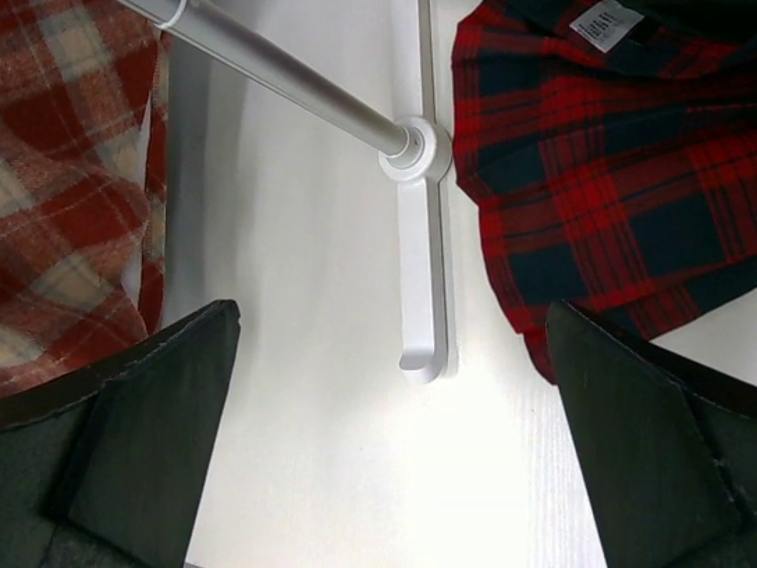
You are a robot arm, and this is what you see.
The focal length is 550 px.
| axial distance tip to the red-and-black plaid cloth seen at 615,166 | 159 millimeters |
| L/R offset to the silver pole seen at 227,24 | Left: 82 millimeters |
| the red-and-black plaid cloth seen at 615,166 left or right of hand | Right |
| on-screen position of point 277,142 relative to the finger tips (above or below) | Above |
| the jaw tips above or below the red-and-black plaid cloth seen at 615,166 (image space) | Below |
